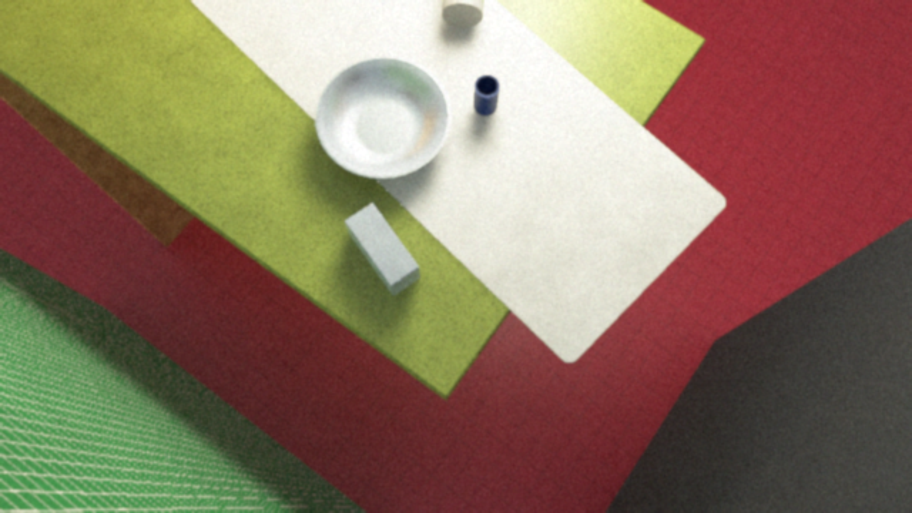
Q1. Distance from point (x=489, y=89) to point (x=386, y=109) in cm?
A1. 12 centimeters

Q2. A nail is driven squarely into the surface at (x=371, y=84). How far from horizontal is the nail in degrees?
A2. 55 degrees

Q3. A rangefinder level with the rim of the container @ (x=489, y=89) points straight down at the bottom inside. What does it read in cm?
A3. 4 centimeters

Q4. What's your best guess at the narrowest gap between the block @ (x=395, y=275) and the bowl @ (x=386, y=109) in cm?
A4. 3 centimeters

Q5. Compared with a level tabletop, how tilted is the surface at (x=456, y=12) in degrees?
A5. 90 degrees

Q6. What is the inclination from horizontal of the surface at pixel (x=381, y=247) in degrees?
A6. 0 degrees

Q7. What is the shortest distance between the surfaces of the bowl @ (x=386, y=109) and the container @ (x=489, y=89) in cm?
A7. 3 centimeters

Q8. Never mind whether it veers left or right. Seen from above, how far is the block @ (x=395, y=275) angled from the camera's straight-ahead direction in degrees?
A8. 37 degrees

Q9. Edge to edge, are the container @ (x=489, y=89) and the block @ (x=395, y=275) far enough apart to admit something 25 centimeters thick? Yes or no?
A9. No

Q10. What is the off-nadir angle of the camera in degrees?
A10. 17 degrees

